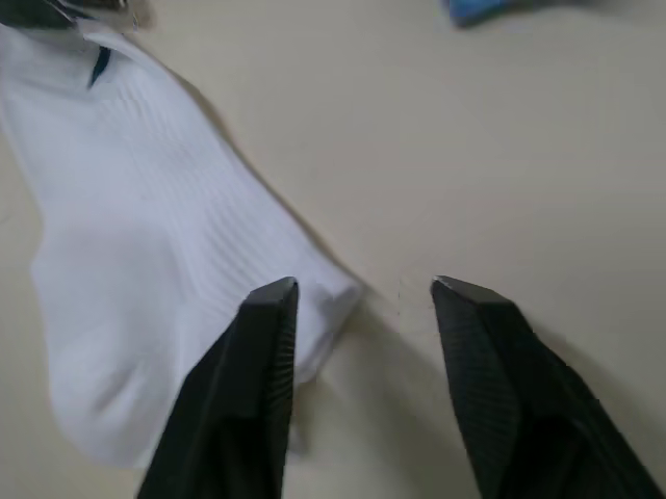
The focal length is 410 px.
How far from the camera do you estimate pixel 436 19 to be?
14.2 centimetres

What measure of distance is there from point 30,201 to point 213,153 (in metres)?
0.094

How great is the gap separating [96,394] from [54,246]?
7.3cm

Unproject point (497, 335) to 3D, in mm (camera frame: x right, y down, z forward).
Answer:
(28, 14, 68)

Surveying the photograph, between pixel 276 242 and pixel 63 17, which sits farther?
pixel 63 17

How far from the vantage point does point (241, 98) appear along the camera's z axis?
158mm

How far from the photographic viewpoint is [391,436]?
105 mm

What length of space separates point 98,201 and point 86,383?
75 mm

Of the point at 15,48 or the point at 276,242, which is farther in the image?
the point at 15,48

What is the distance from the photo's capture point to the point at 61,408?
120 mm

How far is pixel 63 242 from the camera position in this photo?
0.519 feet

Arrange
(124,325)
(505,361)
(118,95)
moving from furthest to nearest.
(118,95)
(124,325)
(505,361)

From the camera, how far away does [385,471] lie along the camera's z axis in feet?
0.332

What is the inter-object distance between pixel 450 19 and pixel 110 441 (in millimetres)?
173

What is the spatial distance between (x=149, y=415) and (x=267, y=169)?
86 mm

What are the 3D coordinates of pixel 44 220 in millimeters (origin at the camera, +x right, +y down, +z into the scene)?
(-121, -12, 168)

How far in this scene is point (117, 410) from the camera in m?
0.117

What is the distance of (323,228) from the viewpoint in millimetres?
130

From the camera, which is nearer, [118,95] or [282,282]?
[282,282]

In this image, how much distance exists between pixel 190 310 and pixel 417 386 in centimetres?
7.3

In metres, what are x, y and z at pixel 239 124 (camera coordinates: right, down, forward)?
(-0.036, -0.048, 0.155)

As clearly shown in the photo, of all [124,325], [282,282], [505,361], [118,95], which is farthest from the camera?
[118,95]

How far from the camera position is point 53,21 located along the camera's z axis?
17.2 centimetres
